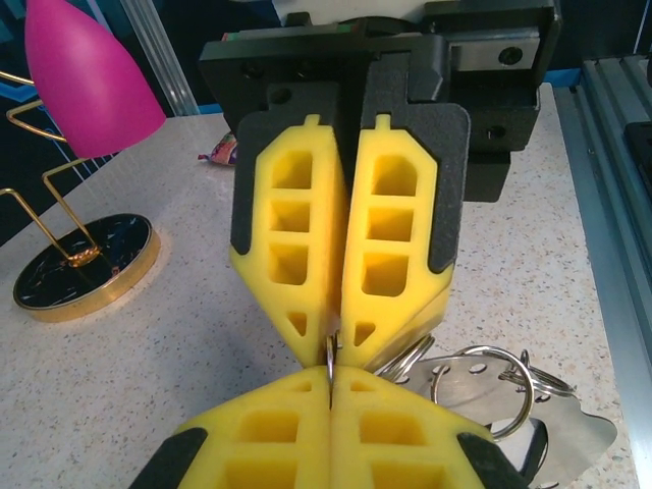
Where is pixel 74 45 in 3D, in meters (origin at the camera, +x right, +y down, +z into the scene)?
(-0.181, -0.143, 0.283)

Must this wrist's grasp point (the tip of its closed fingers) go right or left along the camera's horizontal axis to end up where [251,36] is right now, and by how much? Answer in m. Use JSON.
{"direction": "left", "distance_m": 0.023}

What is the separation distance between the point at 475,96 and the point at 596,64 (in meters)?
0.591

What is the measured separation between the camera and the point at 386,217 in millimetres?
95

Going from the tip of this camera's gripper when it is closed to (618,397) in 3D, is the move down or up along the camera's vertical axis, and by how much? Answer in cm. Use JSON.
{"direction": "down", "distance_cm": 5.5}

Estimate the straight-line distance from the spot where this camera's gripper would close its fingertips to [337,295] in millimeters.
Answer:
24

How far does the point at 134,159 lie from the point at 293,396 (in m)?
0.700

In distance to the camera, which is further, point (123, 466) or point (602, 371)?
point (123, 466)

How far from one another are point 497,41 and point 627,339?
0.242m

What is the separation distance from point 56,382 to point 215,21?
2.093 feet

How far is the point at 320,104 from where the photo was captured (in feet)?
0.339

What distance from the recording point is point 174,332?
0.349m

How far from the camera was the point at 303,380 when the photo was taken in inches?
3.26

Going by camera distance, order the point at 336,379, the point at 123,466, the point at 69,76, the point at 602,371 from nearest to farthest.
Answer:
1. the point at 336,379
2. the point at 602,371
3. the point at 123,466
4. the point at 69,76

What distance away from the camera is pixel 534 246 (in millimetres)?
329

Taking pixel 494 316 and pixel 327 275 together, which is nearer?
pixel 327 275

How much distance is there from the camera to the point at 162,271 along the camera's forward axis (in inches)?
16.51

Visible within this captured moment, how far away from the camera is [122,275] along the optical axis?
401 millimetres

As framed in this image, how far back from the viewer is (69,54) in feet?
0.926

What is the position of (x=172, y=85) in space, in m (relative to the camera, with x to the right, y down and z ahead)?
(-0.308, -0.319, 0.791)

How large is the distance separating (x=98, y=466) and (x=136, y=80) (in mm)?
290

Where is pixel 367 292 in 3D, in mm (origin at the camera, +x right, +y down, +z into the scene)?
(10, 12, 96)

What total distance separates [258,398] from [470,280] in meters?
0.274

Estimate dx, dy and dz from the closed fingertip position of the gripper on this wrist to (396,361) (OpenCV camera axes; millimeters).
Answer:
(18, -3, 14)

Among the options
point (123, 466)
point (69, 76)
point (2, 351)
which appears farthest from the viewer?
point (2, 351)

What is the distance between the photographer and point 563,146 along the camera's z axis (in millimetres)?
424
